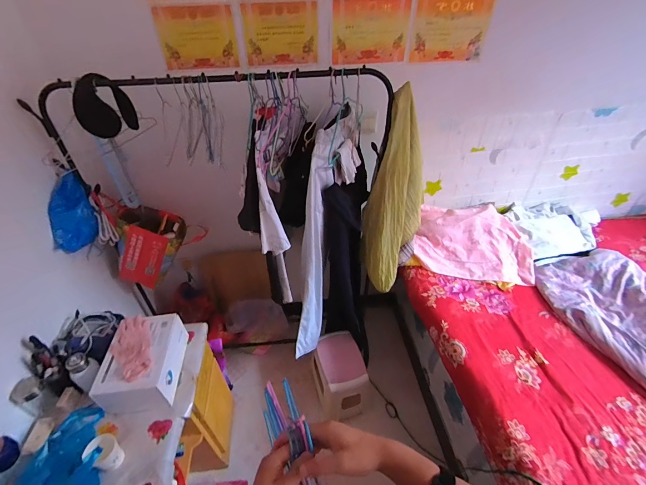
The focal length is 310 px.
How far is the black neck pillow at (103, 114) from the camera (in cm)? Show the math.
Edge pixels: (72, 106), (134, 106)
Physical span ~ 18.8 cm
Span in pixels = 134 - 72 = 62 px
Distance from the camera = focal length * physical span / span in pixels = 310 * 18.8 / 62 = 94.0 cm
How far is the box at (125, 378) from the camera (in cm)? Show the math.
Edge pixels: (177, 315), (99, 406)
Physical span ~ 37.6 cm
Span in pixels = sqrt((177 - 99)**2 + (406 - 315)**2) = 120 px
Distance from the camera = focal length * physical span / span in pixels = 310 * 37.6 / 120 = 97.1 cm
